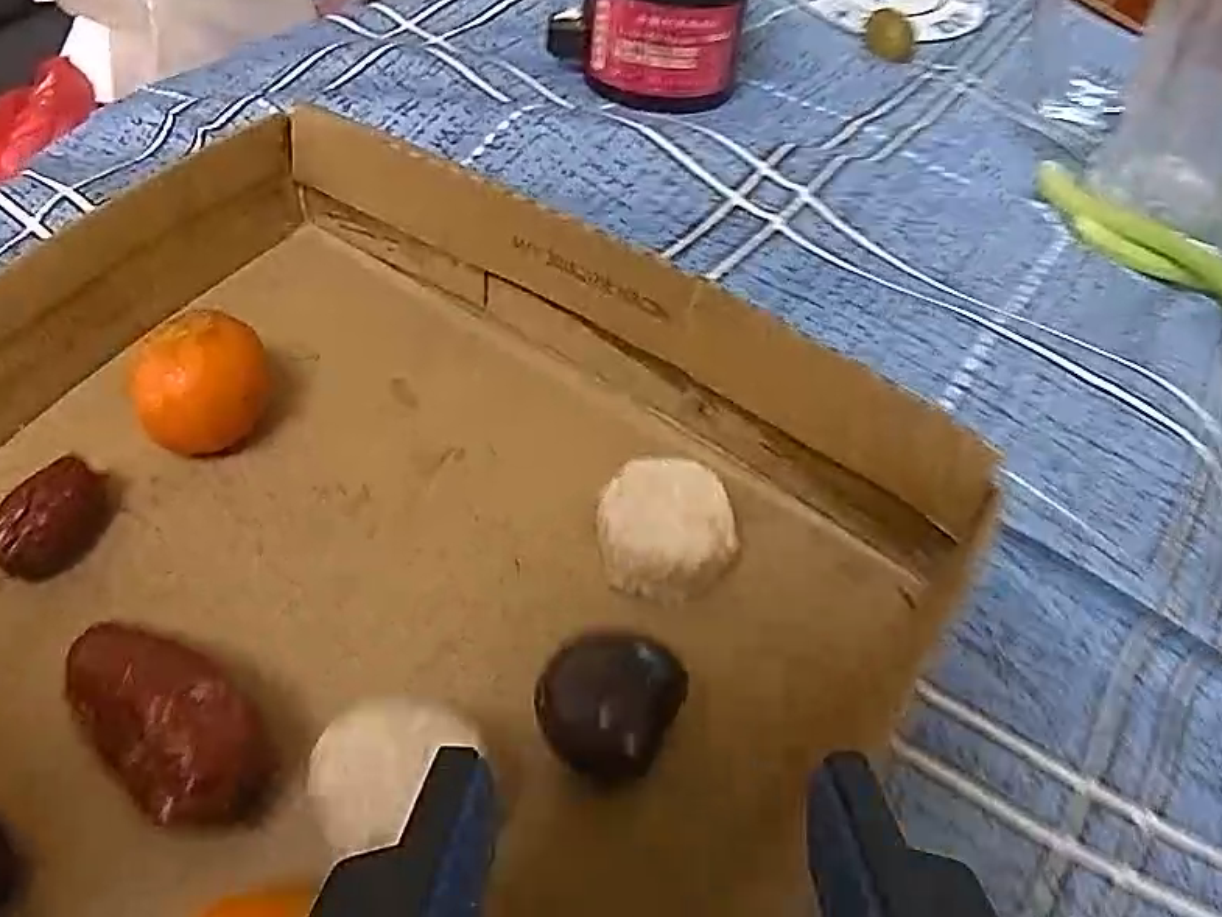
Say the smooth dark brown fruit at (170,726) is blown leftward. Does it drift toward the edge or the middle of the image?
The edge
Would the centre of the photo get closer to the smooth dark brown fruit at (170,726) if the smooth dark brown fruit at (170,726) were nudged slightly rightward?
Yes
